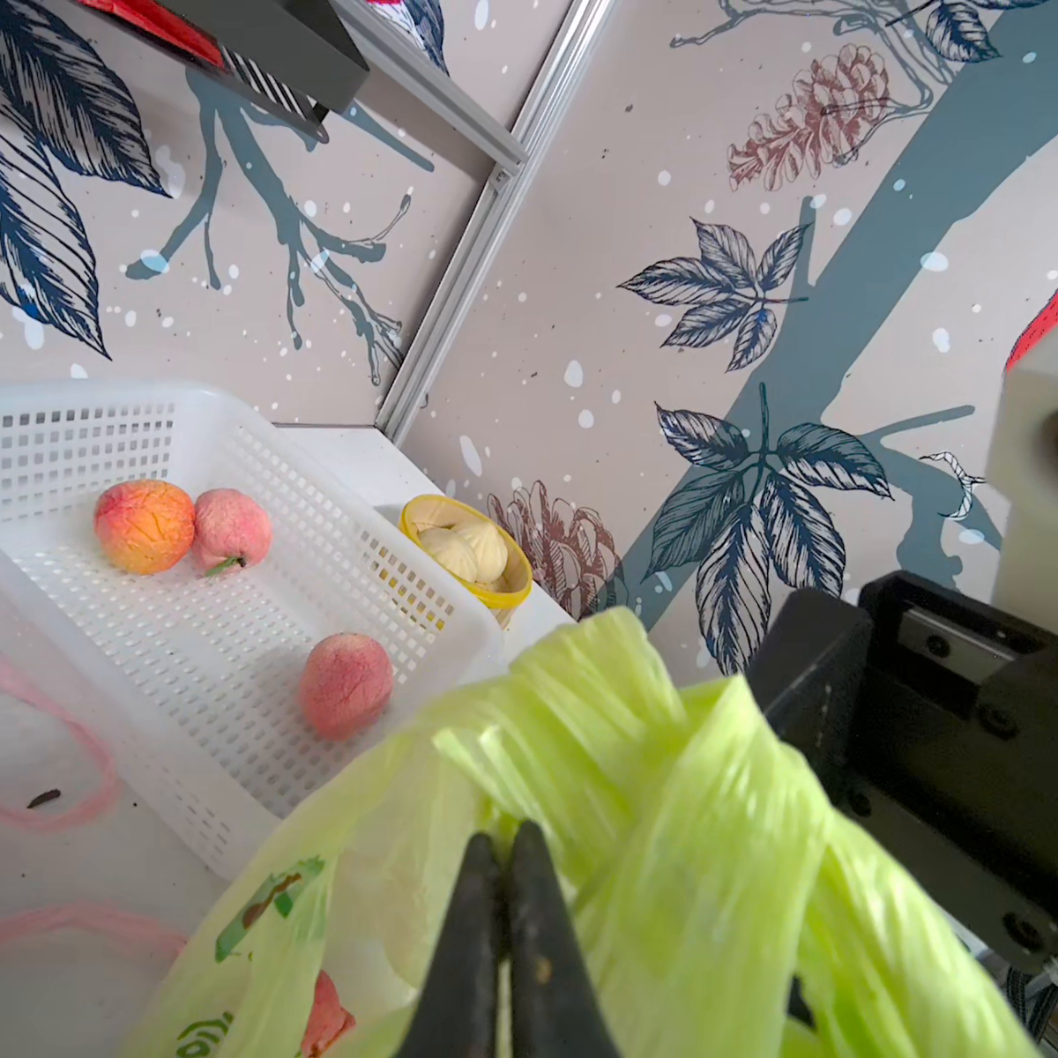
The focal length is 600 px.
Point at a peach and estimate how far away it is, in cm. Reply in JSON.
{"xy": [143, 512], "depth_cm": 42.8}
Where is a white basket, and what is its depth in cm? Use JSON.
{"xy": [173, 655], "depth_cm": 41.9}
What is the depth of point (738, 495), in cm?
74.6
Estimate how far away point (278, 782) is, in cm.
38.9
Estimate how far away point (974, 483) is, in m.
0.626
